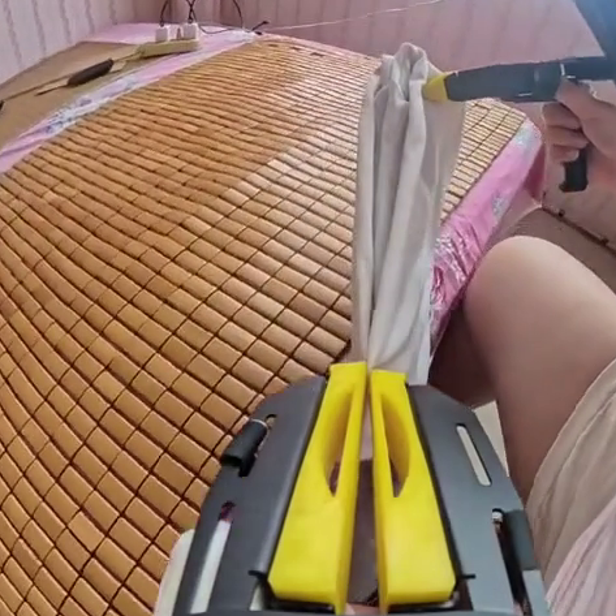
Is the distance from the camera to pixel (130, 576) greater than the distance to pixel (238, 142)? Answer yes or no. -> no
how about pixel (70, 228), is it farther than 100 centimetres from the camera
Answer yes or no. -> no
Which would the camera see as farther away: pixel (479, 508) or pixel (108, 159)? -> pixel (108, 159)
